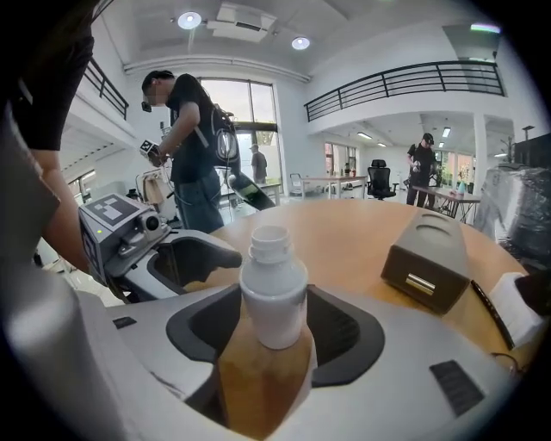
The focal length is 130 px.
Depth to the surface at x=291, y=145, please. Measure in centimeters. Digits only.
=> 593.9
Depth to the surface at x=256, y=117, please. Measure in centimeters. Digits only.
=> 506.1
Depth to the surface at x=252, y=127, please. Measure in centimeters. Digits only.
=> 512.1
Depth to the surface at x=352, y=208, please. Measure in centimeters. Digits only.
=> 67.1
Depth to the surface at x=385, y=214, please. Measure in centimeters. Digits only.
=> 53.0
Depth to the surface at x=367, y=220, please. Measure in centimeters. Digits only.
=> 49.7
